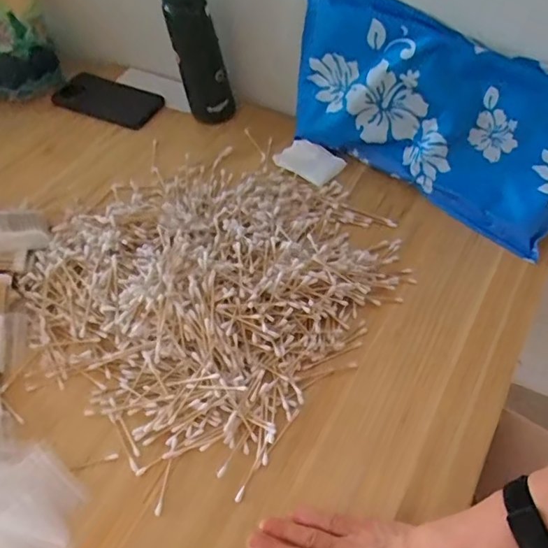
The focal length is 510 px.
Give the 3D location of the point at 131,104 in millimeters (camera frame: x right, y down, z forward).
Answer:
(-194, -235, 804)

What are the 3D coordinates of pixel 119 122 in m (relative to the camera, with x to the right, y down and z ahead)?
(-0.209, -0.208, 0.800)

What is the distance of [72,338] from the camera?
565mm

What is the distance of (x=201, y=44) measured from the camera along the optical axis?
0.688m

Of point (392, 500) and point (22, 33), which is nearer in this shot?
point (392, 500)

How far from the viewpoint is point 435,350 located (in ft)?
1.667

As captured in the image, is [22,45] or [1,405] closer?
[1,405]

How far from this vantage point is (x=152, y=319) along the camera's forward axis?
54.1 centimetres

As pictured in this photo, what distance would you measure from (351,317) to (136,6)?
568 mm

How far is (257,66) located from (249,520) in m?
0.628

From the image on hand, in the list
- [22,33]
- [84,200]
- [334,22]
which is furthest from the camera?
[22,33]

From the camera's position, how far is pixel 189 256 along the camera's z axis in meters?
0.565

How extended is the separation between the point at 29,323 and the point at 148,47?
46.9 centimetres

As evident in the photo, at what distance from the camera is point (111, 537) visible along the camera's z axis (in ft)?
1.455

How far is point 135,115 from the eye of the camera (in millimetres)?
798

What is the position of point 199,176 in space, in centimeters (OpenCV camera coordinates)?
(-8.8, -12.0, 69.3)

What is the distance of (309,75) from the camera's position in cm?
64.8

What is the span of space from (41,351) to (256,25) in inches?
19.51

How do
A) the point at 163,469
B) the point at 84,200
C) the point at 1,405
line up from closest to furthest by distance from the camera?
1. the point at 163,469
2. the point at 1,405
3. the point at 84,200

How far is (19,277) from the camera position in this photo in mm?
619

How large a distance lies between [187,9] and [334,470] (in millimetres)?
551

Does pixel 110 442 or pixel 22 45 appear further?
pixel 22 45

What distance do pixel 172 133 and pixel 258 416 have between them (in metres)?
0.434
